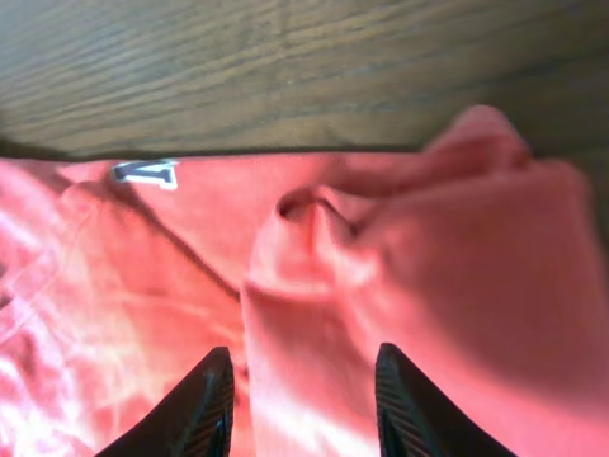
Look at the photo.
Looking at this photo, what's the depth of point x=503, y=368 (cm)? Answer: I'd estimate 14.4 cm.
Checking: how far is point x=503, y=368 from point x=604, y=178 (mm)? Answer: It's about 73 mm.
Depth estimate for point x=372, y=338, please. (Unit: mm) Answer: Looks like 163 mm.
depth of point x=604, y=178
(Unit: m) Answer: It's roughly 0.136 m from the lens.
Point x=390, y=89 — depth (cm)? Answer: Roughly 16.6 cm.
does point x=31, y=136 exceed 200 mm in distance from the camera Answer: Yep
